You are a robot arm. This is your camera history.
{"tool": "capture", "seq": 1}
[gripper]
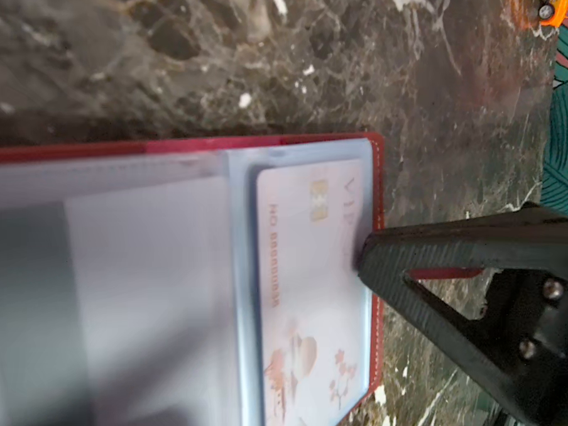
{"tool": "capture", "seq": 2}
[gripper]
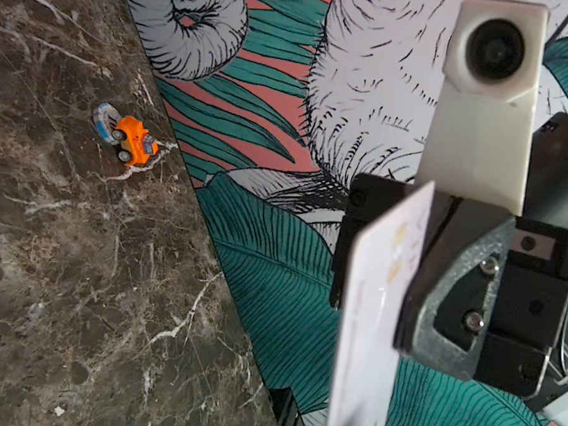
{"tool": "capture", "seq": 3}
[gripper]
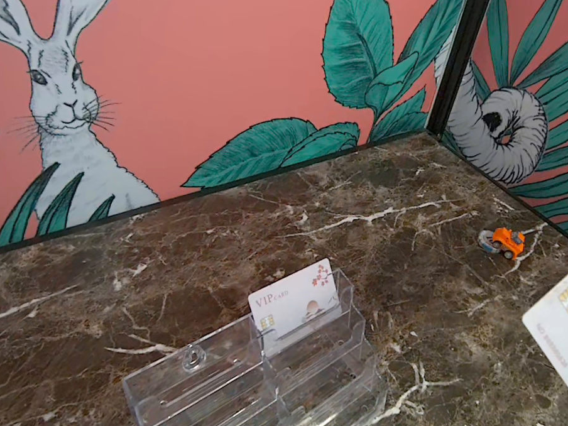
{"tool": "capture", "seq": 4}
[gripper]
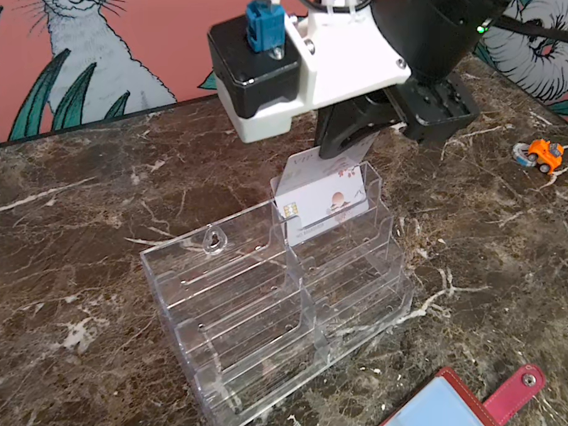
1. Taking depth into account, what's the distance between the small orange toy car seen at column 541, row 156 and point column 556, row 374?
The small orange toy car seen at column 541, row 156 and point column 556, row 374 are 0.294 metres apart.
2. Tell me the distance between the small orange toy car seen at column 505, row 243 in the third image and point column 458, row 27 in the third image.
Measured in 3D, the distance from the small orange toy car seen at column 505, row 243 in the third image to point column 458, row 27 in the third image is 0.432 metres.
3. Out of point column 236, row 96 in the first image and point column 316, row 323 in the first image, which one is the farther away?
Of the pair point column 236, row 96 in the first image and point column 316, row 323 in the first image, the one farther out is point column 316, row 323 in the first image.
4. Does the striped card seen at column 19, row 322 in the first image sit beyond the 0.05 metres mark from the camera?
yes
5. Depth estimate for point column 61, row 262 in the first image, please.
Point column 61, row 262 in the first image sits 0.078 metres from the camera.
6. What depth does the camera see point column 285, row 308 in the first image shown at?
Seen from the camera, point column 285, row 308 in the first image shown lies at a depth of 0.123 metres.
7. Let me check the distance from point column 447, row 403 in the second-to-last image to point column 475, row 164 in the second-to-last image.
distance from point column 447, row 403 in the second-to-last image to point column 475, row 164 in the second-to-last image is roughly 0.567 metres
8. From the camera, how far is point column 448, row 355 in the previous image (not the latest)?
The distance between the lens and point column 448, row 355 in the previous image (not the latest) is 0.456 metres.
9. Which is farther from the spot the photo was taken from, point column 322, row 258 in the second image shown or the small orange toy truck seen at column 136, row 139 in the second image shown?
Depth comparison of point column 322, row 258 in the second image shown and the small orange toy truck seen at column 136, row 139 in the second image shown: the farther is point column 322, row 258 in the second image shown.
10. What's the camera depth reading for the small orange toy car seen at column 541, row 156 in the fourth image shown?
Measured from the camera, the small orange toy car seen at column 541, row 156 in the fourth image shown is 0.528 metres away.
